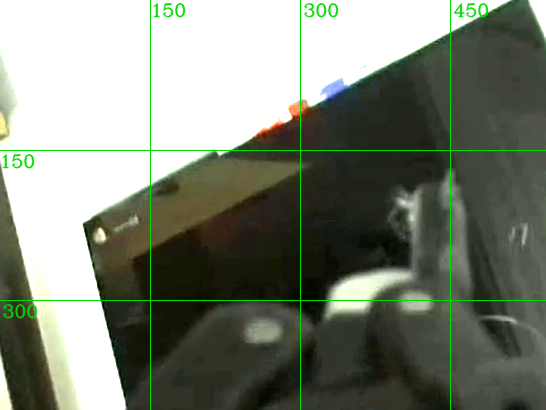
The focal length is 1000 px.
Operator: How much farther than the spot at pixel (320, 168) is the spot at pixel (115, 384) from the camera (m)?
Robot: Roughly 0.31 metres
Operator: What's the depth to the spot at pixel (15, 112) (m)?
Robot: Roughly 2.05 metres
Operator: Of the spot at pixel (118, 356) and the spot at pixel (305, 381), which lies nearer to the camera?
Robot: The spot at pixel (305, 381)
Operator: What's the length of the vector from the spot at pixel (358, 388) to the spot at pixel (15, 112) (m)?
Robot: Roughly 2.00 metres
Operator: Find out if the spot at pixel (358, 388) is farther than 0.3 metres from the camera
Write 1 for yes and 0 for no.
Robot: 0
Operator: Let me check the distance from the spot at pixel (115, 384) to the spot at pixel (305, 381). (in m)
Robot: Roughly 1.82 metres
